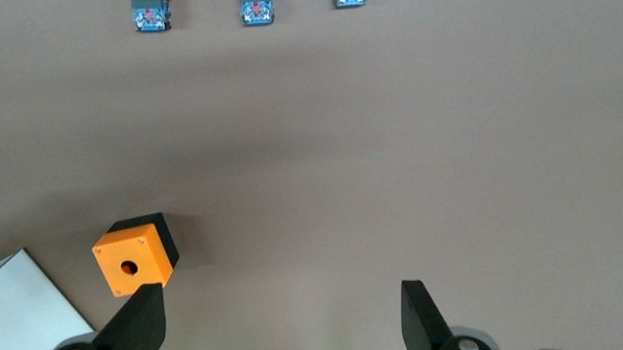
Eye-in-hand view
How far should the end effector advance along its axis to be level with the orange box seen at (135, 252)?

33 cm

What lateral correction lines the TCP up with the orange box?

left by 20 cm

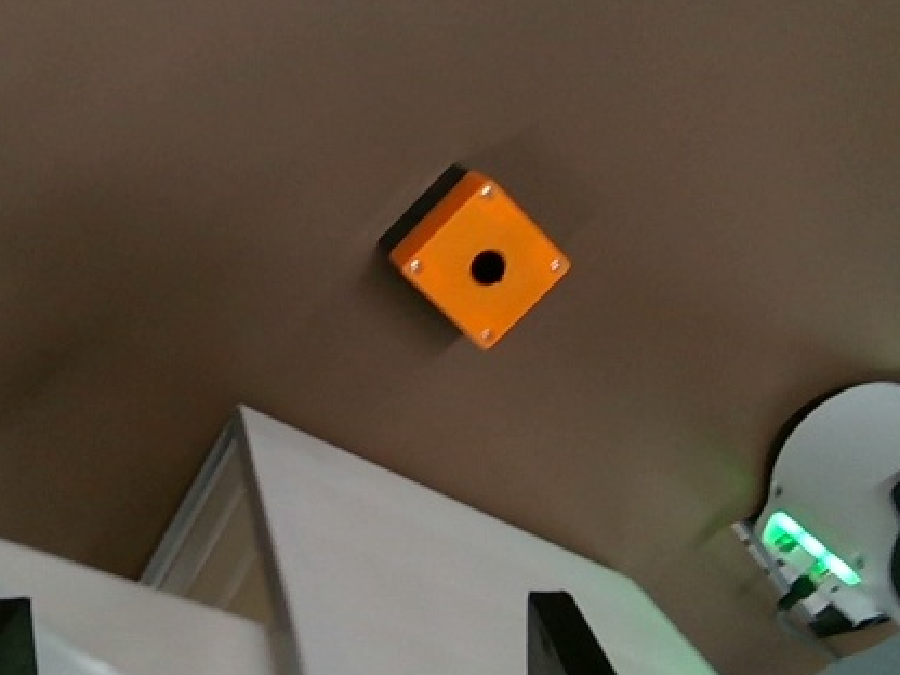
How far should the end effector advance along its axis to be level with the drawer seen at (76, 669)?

10 cm

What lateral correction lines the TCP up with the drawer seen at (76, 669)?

left by 7 cm

